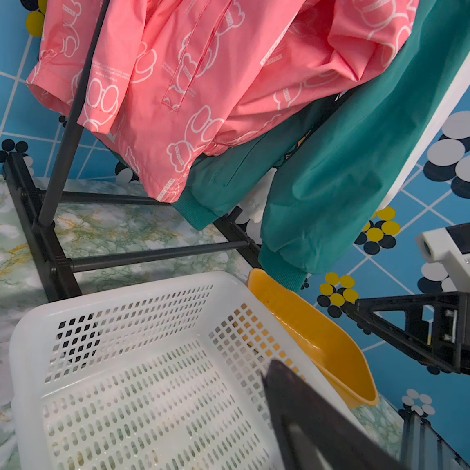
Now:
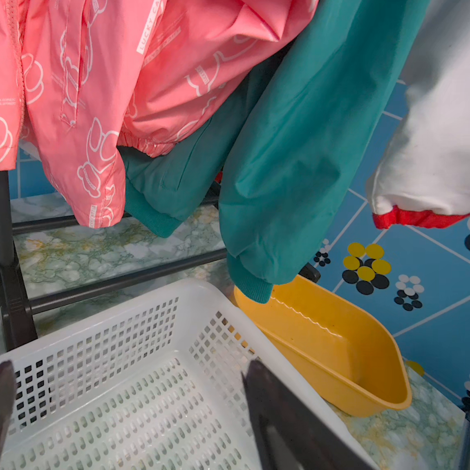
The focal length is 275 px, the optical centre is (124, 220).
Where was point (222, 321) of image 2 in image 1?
[247, 312]
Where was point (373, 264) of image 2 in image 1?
[344, 292]
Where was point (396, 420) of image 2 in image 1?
[359, 418]
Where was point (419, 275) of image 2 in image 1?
hidden
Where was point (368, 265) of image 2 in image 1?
[340, 292]
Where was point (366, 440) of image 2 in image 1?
hidden
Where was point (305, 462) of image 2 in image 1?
on the gripper
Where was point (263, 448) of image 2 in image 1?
on the gripper
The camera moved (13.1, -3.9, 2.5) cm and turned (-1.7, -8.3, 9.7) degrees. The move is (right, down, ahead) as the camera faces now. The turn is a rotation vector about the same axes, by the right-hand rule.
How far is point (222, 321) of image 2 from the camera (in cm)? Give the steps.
Same point in image 1: (247, 312)
Lens distortion: small, but non-square pixels can throw off triangulation
Depth ≈ 35.4 cm
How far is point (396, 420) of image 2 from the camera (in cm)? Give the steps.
Same point in image 1: (359, 418)
Lens distortion: small, but non-square pixels can throw off triangulation
Depth ≈ 39.3 cm
